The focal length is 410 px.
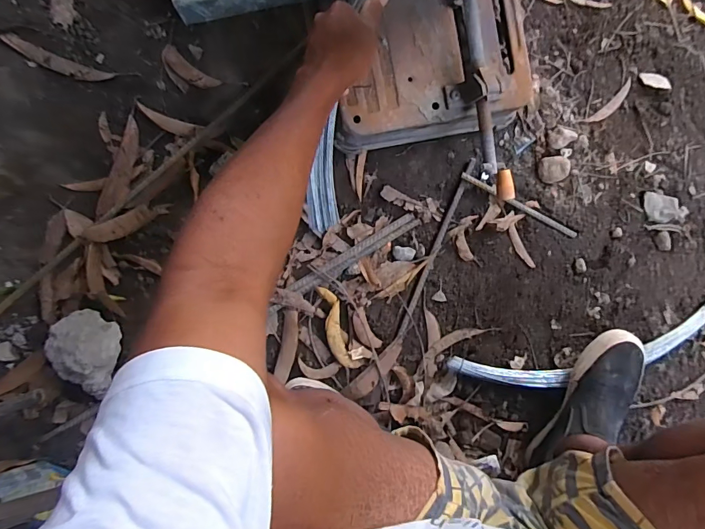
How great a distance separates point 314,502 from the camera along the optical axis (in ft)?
0.907

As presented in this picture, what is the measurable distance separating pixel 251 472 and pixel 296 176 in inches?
8.67

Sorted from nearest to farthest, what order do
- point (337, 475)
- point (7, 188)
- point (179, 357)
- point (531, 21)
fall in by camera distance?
point (179, 357), point (337, 475), point (7, 188), point (531, 21)

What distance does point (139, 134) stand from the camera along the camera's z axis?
58.5 cm

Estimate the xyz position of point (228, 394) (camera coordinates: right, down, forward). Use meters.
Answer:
(-0.066, 0.069, 0.221)

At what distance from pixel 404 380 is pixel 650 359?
0.385 metres

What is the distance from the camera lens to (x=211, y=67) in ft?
1.873

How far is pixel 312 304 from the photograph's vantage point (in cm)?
62.6

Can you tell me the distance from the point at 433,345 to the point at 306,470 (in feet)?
1.328

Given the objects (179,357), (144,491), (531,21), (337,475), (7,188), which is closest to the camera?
(144,491)

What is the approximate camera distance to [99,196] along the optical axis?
0.587 meters

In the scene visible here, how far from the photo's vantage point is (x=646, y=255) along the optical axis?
645 mm

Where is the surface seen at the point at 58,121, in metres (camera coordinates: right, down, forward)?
(-0.409, -0.199, 0.571)

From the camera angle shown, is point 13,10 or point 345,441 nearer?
point 345,441

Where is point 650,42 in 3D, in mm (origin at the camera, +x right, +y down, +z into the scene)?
(460, -342, 619)

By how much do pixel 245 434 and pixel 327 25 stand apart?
39.5 centimetres

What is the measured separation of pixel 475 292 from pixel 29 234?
65.3 cm

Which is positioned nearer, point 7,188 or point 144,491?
point 144,491

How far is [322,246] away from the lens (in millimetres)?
622

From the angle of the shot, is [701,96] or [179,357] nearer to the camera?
[179,357]

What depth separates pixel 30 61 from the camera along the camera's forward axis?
55.7 cm

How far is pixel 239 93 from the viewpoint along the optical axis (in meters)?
0.570

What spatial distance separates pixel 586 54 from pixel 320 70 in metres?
0.474
